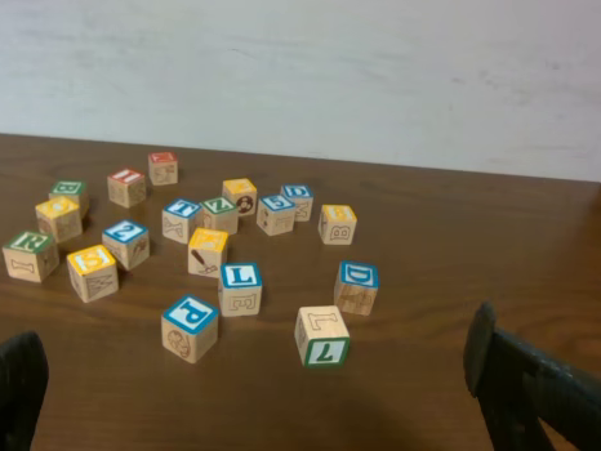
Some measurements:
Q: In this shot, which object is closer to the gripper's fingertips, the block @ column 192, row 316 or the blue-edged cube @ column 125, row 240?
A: The block.
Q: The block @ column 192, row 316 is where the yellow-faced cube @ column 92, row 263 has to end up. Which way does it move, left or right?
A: Right.
